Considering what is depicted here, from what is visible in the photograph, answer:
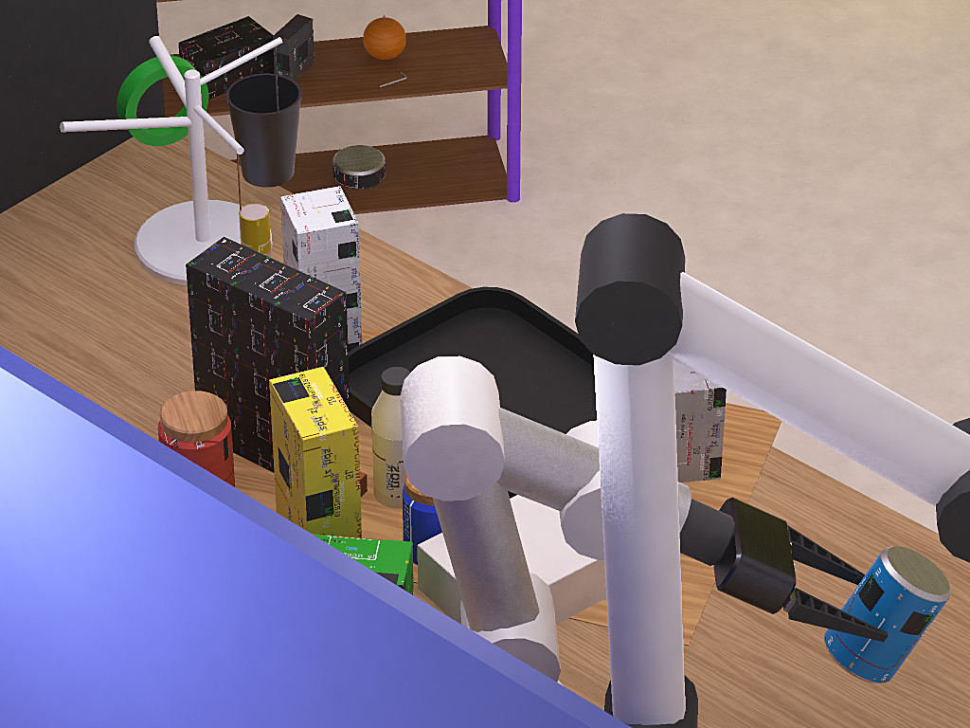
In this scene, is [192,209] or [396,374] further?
[192,209]

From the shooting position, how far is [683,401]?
10.113 feet

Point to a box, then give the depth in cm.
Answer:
[315, 455], 295.0 cm

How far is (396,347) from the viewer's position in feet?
10.899

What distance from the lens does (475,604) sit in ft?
8.978

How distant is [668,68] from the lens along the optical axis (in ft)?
17.138

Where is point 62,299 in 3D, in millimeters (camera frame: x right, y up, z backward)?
(-469, 72, -3398)

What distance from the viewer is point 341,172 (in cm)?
491.5

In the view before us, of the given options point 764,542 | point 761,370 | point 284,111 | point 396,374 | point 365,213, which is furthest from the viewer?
point 365,213

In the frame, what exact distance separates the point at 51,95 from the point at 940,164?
1938 millimetres

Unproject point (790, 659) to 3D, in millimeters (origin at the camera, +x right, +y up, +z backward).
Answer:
(294, -284, -2946)

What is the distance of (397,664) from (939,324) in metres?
2.425

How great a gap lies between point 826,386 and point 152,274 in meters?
1.211

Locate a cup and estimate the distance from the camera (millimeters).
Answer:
(265, 127), 3431 millimeters

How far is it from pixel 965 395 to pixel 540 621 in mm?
1886

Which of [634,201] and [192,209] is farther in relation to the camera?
[634,201]

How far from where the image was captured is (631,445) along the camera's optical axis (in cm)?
246.3

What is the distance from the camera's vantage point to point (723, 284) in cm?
473.9

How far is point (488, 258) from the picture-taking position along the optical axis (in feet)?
15.724
